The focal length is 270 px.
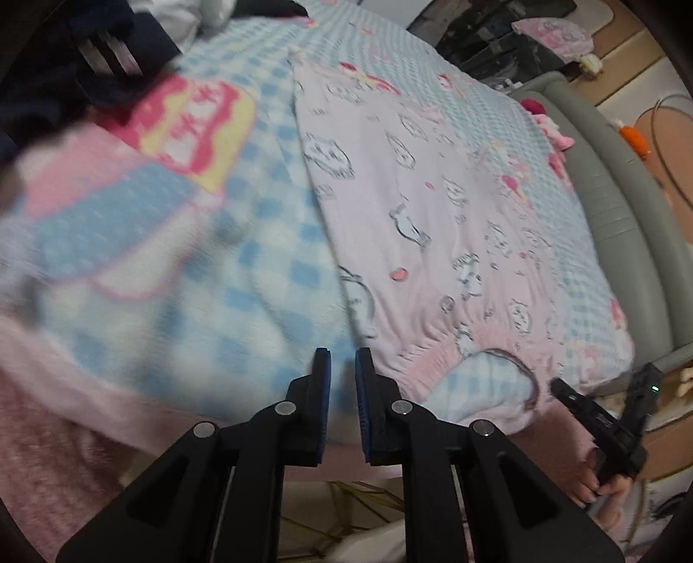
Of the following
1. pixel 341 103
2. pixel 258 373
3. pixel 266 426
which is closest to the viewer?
pixel 266 426

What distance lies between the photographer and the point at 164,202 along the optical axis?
0.09m

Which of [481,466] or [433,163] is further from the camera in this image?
[433,163]

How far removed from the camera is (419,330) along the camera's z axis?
0.496ft

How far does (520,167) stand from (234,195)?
2.550 feet

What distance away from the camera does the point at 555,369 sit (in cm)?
24.9

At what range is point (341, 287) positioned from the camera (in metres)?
0.14

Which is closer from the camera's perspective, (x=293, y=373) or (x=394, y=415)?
(x=394, y=415)

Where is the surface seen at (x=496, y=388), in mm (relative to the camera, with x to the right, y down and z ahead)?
(138, 89, 194)

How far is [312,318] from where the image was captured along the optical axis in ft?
0.42

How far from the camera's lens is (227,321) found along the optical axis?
10.9 centimetres

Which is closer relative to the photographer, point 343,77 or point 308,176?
point 308,176

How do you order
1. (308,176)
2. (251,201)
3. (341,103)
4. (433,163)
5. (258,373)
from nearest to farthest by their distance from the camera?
(258,373)
(251,201)
(308,176)
(341,103)
(433,163)

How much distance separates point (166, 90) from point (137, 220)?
13.5 cm

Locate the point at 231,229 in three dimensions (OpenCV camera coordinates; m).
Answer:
(-0.052, -0.028, 0.119)

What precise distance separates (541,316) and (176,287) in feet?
1.17

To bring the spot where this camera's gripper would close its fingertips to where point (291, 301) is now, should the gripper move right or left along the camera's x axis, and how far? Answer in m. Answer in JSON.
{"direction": "left", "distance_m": 0.023}

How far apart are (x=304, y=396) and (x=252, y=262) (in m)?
0.07

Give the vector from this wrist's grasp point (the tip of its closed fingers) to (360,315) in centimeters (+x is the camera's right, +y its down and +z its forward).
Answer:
(1.1, -2.0, 0.5)

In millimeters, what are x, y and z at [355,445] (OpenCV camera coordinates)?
(8, 81, 120)

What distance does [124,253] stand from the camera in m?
0.07

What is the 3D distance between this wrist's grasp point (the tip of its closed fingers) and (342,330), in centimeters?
1.3

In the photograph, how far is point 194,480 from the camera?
1.85 inches

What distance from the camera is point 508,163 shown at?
1.814 ft

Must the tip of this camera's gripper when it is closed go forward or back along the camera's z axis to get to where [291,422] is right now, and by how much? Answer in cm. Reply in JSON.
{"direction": "back", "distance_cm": 5.4}

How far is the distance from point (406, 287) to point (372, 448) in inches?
4.16

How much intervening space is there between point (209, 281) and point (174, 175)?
5.5cm
